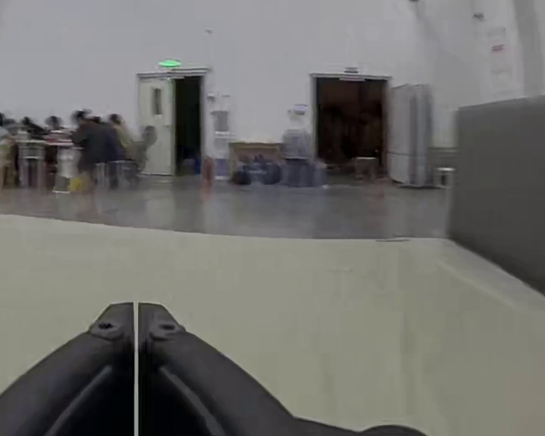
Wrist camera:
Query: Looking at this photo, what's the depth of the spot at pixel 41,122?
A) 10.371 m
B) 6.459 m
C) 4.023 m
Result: B) 6.459 m
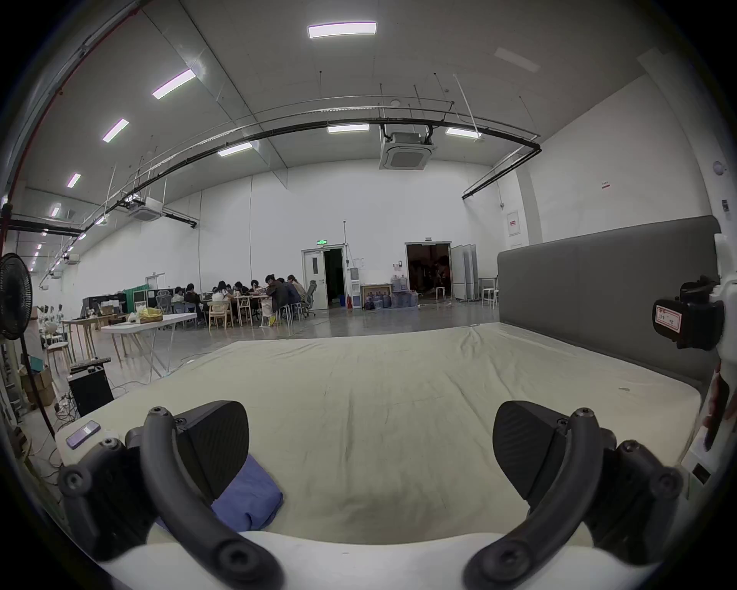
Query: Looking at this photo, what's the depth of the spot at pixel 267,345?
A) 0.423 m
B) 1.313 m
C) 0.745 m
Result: B) 1.313 m
